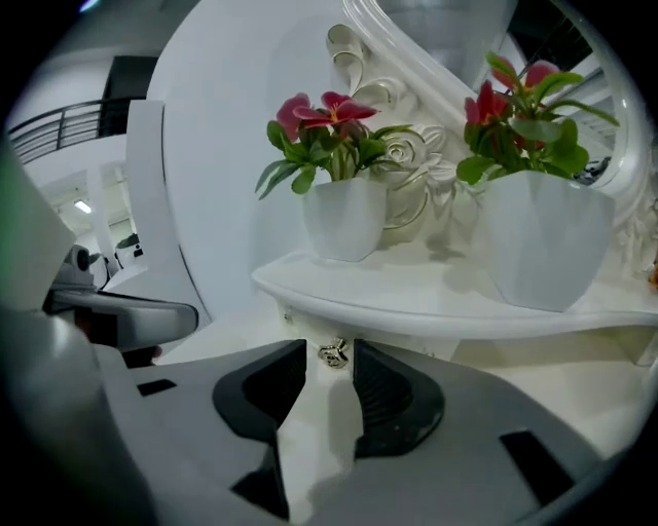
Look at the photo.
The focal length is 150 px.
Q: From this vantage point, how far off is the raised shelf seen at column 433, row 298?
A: Somewhere near 7.8 cm.
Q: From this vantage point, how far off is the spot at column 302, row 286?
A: Somewhere near 11.0 cm.
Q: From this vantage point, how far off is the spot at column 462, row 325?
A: Somewhere near 6.0 cm.
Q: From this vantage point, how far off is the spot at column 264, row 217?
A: Somewhere near 30.2 cm.
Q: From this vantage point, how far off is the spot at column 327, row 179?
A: Somewhere near 21.7 cm.
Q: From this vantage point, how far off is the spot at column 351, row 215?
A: Somewhere near 11.1 cm.
